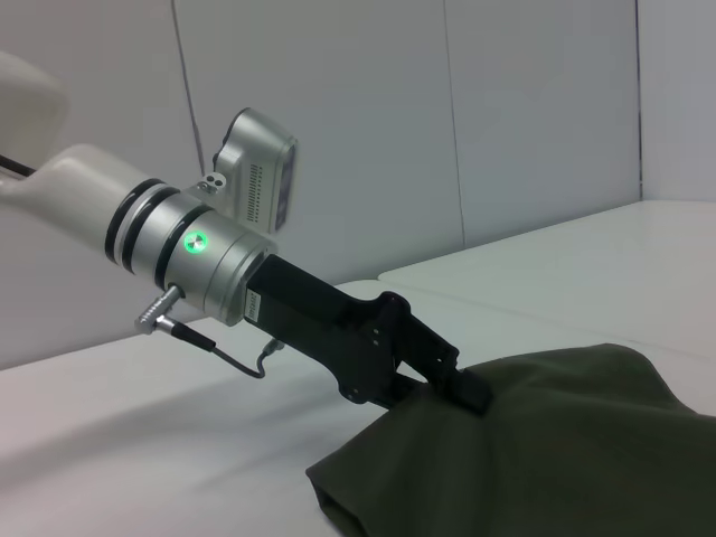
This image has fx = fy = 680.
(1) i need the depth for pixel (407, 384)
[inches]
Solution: It's 16.4 in away.
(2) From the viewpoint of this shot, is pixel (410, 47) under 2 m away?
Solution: Yes
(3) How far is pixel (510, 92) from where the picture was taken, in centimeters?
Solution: Estimated at 104.3 cm.
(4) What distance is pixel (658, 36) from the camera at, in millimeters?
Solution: About 1118 mm from the camera.
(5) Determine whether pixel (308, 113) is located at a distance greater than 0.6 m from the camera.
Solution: Yes
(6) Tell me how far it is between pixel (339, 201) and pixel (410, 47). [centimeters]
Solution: Straight line: 23.5 cm.
